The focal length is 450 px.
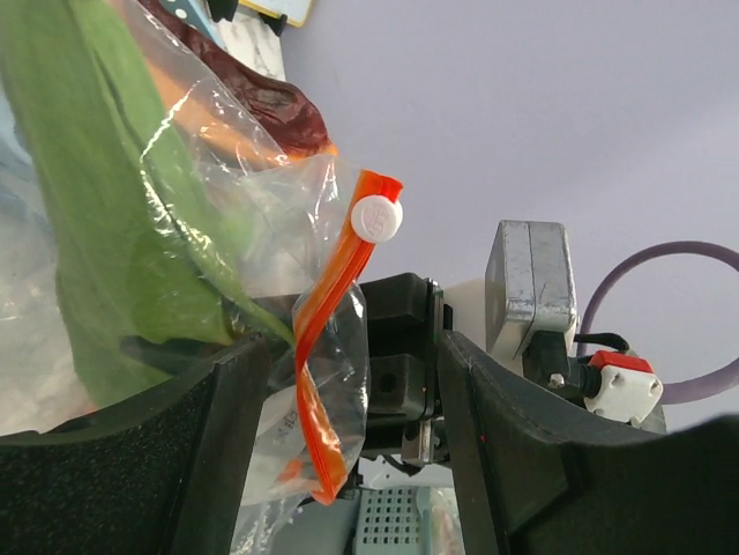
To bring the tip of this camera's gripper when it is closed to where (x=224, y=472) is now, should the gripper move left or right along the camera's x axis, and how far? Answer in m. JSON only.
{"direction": "left", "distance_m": 0.020}

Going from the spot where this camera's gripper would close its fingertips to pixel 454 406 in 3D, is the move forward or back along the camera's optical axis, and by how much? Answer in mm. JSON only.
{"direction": "back", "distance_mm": 64}

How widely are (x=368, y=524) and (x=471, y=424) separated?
3.494ft

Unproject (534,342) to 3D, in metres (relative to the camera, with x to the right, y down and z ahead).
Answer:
(0.054, 0.020, 0.153)

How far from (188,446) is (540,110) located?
0.76 meters

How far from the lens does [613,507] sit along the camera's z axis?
0.04 metres

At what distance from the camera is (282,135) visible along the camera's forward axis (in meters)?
0.41

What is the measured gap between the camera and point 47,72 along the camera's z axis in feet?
0.40

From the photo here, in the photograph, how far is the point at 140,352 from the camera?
0.16 meters

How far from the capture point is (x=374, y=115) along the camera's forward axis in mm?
764

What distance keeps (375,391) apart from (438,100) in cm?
66.6

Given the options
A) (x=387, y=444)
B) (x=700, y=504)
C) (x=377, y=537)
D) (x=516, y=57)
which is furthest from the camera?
(x=377, y=537)

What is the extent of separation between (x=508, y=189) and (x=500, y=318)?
64.9 centimetres

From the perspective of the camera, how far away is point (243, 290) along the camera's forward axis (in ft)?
0.50

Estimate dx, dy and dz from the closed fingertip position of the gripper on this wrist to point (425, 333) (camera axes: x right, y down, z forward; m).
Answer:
(0.028, 0.002, 0.037)

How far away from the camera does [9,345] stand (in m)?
0.30

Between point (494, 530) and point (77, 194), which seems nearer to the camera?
point (494, 530)

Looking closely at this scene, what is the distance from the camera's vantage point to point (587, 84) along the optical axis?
676 mm

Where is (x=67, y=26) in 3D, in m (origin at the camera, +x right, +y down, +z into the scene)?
(-0.081, -0.068, 0.118)

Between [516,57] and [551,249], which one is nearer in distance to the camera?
[551,249]

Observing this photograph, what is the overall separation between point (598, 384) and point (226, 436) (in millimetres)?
130

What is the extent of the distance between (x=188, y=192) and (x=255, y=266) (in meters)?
0.03

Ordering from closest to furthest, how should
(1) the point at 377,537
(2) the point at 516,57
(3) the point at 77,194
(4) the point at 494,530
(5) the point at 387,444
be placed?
(4) the point at 494,530 < (3) the point at 77,194 < (5) the point at 387,444 < (2) the point at 516,57 < (1) the point at 377,537

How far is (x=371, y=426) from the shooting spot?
0.19 m

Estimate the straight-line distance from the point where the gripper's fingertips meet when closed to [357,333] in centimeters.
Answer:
2.2

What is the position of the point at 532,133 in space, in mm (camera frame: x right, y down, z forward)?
(254, -239, 718)

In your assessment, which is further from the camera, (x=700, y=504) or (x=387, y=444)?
(x=387, y=444)
